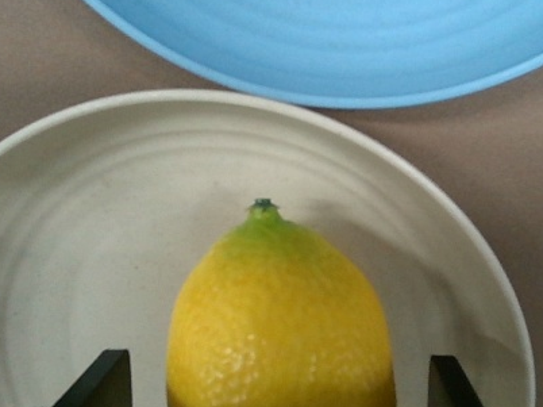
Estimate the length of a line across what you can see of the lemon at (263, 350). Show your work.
Physical size ~ 5.4 cm
Edge pixels: (168, 350), (389, 350)
Size in the image = 389 - 168 = 221 px
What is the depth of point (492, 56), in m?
0.129
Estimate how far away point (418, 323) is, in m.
0.168
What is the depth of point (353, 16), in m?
0.138
